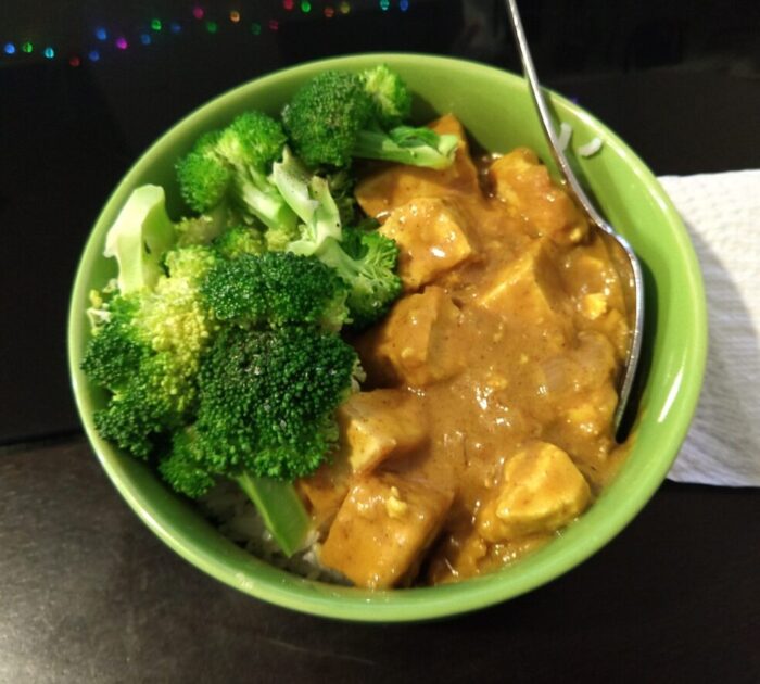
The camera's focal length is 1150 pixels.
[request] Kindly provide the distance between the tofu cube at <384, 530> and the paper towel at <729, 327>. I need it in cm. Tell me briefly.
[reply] 12.3cm
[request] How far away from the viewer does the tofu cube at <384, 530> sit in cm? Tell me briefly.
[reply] Around 28.5cm.
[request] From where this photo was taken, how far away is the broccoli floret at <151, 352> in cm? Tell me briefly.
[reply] Depth: 29.4cm.
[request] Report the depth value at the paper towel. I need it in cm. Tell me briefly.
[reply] Estimated at 33.4cm.
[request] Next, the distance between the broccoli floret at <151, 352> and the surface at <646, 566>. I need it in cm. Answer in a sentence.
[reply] They're about 14.8cm apart.
